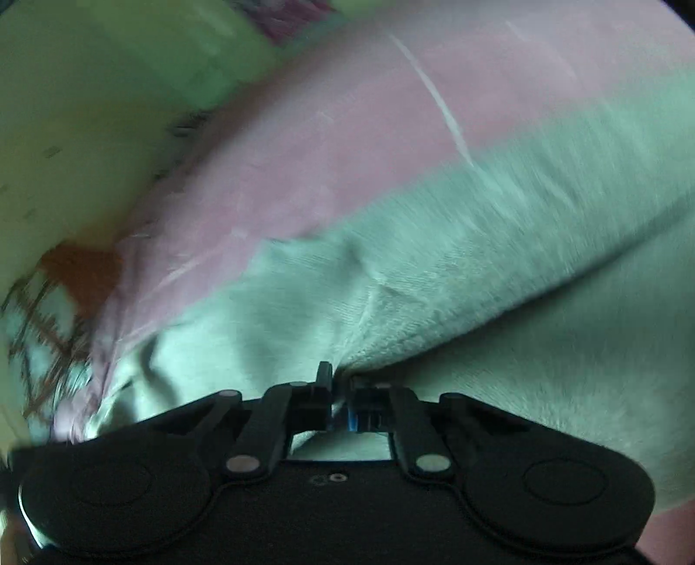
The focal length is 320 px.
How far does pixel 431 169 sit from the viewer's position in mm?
262

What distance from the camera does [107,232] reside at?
3.132ft

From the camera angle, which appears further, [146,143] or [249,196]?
[146,143]

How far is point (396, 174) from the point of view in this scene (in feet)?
0.944

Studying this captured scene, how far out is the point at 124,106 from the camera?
109.9 centimetres

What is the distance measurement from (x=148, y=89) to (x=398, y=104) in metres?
1.696

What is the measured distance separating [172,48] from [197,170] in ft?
3.950

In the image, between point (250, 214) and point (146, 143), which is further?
point (146, 143)

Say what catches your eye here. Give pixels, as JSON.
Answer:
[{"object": "pants", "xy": [499, 270]}]

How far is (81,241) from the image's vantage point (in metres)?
0.849

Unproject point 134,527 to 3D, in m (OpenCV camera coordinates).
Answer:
(-0.032, 0.037, 0.032)

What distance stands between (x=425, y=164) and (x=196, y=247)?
0.420 meters

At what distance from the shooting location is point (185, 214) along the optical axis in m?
0.672

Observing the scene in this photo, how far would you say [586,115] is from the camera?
176 mm

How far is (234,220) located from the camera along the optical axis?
473 mm

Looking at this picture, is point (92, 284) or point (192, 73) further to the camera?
point (192, 73)

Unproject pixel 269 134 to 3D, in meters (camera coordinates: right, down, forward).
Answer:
(-0.144, -0.325, 0.595)

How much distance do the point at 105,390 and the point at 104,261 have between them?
0.374 meters
